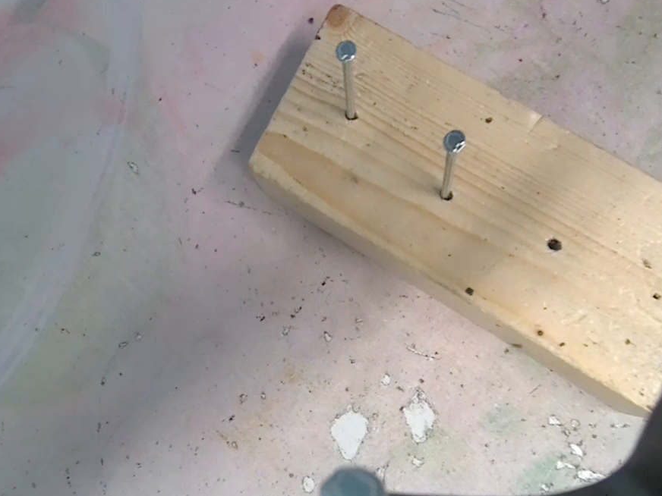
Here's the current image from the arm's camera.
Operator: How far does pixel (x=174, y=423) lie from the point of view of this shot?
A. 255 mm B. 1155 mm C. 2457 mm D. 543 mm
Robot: A
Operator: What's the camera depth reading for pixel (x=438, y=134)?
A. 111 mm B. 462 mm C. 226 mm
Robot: C
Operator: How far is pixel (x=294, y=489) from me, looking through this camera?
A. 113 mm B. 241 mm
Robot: B
